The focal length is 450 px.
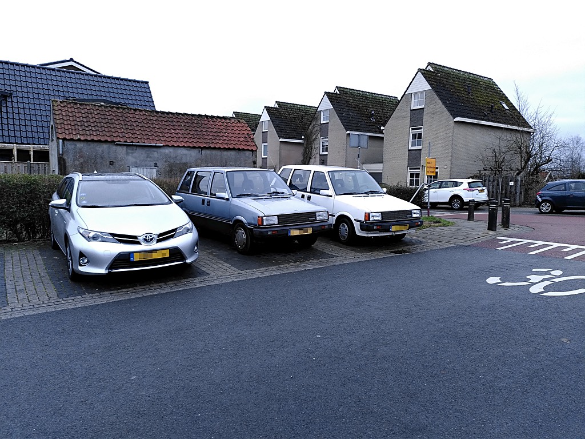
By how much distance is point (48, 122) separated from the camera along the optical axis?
22.0 m

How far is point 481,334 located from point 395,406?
1947mm

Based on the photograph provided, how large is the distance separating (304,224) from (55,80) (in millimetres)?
20538

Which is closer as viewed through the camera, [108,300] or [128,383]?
[128,383]

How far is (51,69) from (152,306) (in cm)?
2281

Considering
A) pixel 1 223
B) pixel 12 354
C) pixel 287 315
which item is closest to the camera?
pixel 12 354

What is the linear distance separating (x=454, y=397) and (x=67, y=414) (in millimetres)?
2942

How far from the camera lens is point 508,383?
12.4 feet

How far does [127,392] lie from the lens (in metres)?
3.67

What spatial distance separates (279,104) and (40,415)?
45.4 meters

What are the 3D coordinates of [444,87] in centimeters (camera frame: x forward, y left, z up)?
(3109, -1042, 901)

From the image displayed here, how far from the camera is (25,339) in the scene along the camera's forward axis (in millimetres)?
4809

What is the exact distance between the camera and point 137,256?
6707 mm

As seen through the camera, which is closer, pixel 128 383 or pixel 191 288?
pixel 128 383

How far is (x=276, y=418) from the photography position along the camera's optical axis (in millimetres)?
3299

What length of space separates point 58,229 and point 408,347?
21.8 ft

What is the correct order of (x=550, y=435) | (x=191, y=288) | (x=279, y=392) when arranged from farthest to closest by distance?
(x=191, y=288), (x=279, y=392), (x=550, y=435)

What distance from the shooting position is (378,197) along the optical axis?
34.9 feet

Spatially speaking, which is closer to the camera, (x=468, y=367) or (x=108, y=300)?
(x=468, y=367)

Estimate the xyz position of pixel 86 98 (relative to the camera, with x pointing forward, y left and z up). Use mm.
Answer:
(23219, 10520, 6172)

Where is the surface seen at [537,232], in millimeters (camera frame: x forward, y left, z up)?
(12734, -6858, -376)

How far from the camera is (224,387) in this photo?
148 inches

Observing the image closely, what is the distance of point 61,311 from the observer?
18.8 ft
